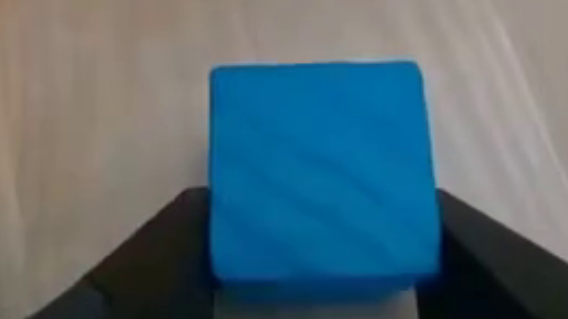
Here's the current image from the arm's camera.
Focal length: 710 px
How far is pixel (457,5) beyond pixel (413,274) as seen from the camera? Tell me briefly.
Around 4.1 centimetres, I think.
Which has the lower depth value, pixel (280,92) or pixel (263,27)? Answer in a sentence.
Pixel (280,92) is closer to the camera.
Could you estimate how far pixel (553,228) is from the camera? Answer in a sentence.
The depth is 12.4 centimetres.
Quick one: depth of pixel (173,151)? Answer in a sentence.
The depth is 12.5 centimetres.
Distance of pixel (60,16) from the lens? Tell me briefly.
Roughly 13.1 centimetres.
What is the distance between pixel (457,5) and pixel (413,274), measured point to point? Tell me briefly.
About 6.2 centimetres.
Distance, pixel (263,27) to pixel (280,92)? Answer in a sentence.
It comes to 3.7 centimetres.
